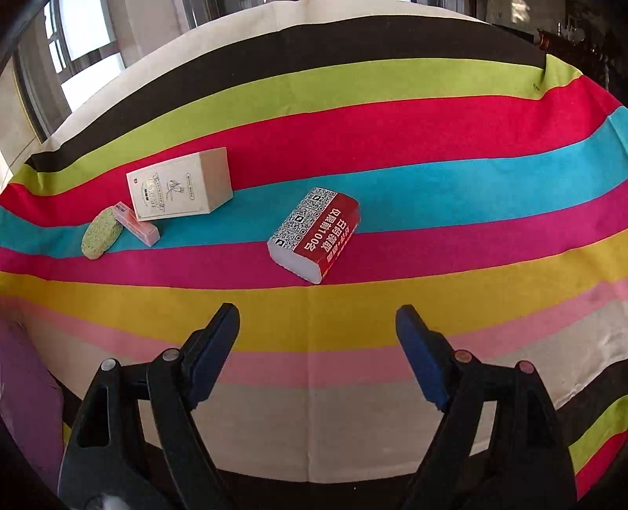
Need depth of the surface at (192, 304) from the camera. Use centimetres. Format: JSON
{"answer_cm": 14.7}
Depth reading at the surface at (216, 217)? Use centimetres. Format: JSON
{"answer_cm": 19.5}
How much farther from the camera is the surface at (205, 201) than the surface at (146, 412)? Use centimetres. Format: JSON
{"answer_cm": 7.2}
Tell me the distance between the camera and the surface at (302, 77). Use centimetres. Format: JSON
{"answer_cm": 17.0}
Depth to the surface at (158, 176), please. Use centimetres. Format: JSON
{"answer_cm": 16.6}
